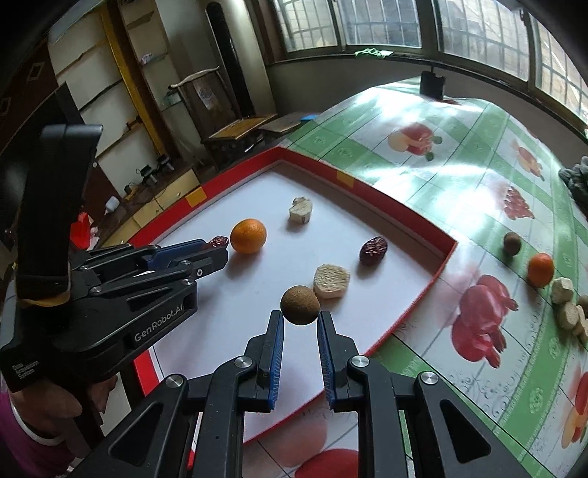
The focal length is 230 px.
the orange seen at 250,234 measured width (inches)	1.3
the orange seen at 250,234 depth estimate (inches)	7.6
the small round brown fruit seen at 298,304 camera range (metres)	0.119
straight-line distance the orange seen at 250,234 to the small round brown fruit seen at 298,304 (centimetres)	9.6
